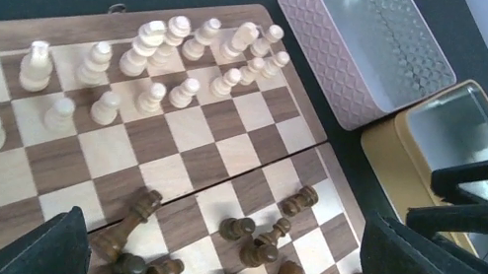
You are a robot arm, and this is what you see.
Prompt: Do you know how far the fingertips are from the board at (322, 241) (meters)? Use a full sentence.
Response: Right now, the board at (322, 241) is 0.227m from the gripper tips.

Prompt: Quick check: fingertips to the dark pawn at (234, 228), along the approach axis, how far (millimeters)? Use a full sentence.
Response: Along the gripper's pointing direction, the dark pawn at (234, 228) lies ahead of the fingertips by 116mm.

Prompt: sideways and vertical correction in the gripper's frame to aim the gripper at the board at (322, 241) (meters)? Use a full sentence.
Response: The in-plane displacement from the gripper axis to the board at (322, 241) amounts to 0.073m right and 0.154m down.

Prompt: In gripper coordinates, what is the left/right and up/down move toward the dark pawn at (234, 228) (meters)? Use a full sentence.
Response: Aligning the claw with the dark pawn at (234, 228) in the gripper's frame takes 0.005m right and 0.108m down.

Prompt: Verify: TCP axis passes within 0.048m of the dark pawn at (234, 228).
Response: No.

